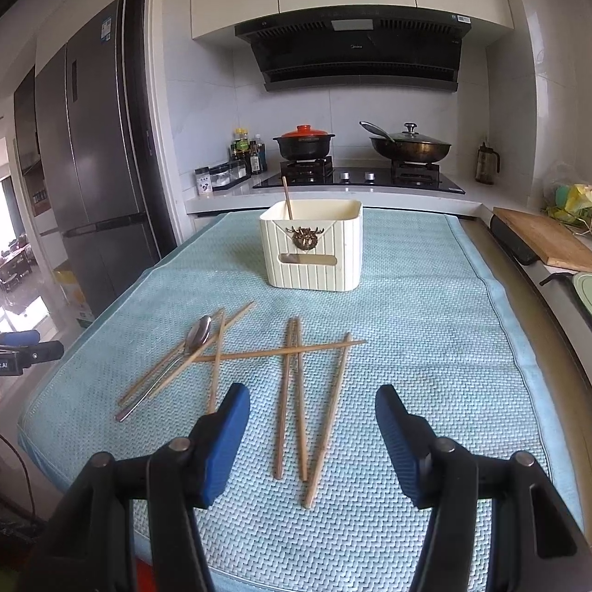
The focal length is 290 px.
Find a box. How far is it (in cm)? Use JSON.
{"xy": [316, 250], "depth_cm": 44.2}
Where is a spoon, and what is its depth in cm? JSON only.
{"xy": [198, 334], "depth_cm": 38.7}
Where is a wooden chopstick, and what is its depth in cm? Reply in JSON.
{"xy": [344, 353], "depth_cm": 35.6}
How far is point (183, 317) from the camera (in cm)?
45.7
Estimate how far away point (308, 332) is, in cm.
39.9
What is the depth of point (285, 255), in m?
0.461
